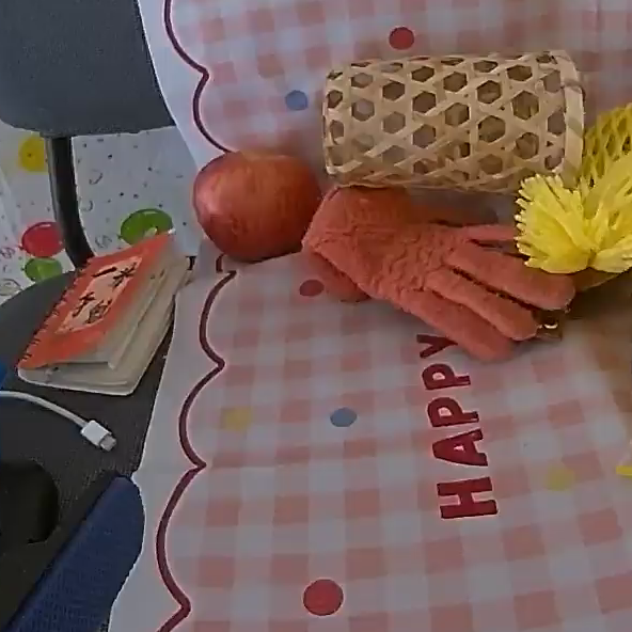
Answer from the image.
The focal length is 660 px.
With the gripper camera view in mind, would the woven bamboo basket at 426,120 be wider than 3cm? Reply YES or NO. YES
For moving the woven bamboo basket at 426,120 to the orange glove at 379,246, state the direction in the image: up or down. Down
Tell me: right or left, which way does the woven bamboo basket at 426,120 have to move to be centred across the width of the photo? Left
